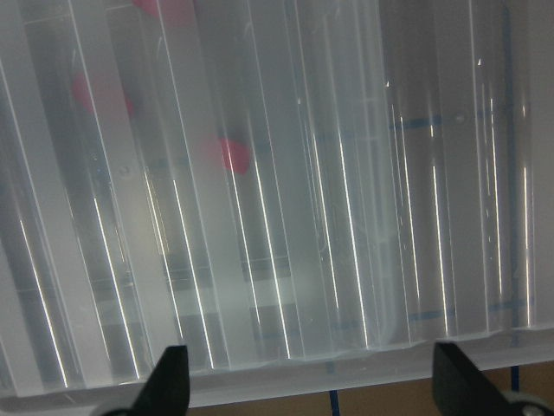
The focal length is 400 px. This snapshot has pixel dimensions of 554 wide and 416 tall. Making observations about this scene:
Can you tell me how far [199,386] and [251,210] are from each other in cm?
15.3

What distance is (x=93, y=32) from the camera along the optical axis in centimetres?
28.1

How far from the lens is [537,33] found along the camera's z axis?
275mm

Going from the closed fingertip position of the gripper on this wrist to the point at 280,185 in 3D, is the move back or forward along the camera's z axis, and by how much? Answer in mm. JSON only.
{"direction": "forward", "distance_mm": 142}

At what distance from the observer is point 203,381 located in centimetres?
33.0

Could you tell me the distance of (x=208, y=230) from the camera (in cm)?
31.0

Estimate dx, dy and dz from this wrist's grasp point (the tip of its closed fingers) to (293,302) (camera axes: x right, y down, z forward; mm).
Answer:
(-2, 18, 161)

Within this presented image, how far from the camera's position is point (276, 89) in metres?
0.29

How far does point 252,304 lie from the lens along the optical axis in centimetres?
32.2

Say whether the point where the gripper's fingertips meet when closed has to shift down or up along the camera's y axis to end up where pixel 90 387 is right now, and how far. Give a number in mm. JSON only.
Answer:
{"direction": "down", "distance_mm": 95}

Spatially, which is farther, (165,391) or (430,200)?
(430,200)

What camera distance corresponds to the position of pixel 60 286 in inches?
12.69

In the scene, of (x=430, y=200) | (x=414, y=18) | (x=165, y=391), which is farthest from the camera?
(x=430, y=200)

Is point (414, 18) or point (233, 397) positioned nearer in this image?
point (414, 18)

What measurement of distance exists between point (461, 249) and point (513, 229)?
4.1cm

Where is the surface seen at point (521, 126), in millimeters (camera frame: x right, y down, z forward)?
(173, -57, 288)

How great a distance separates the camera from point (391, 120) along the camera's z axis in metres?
0.29

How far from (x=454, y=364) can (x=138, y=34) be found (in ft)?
0.91

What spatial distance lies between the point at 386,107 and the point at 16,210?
0.961 feet

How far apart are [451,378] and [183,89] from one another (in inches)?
9.66

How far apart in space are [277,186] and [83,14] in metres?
0.18

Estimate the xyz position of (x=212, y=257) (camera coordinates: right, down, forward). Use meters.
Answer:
(-0.055, 0.041, 0.314)

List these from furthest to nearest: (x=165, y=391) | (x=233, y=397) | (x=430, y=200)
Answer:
(x=233, y=397)
(x=430, y=200)
(x=165, y=391)

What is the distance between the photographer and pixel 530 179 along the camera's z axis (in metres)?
0.30

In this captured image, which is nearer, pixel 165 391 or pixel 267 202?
pixel 165 391

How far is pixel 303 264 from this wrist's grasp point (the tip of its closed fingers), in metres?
0.16

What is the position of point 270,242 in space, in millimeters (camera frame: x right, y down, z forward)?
(-9, 29, 311)
